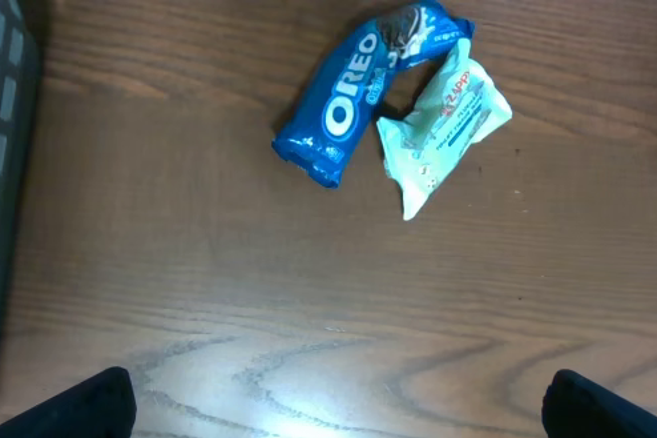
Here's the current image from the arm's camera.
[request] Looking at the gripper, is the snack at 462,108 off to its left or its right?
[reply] right
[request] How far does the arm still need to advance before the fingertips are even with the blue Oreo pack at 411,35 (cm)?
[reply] 28.1 centimeters
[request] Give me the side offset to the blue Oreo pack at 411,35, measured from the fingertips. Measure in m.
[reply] right 0.055 meters
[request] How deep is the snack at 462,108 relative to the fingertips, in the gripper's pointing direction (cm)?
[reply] 26.0 centimeters
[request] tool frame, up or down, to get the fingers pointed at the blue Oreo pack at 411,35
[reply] up
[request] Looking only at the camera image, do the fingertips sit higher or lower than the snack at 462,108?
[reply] lower
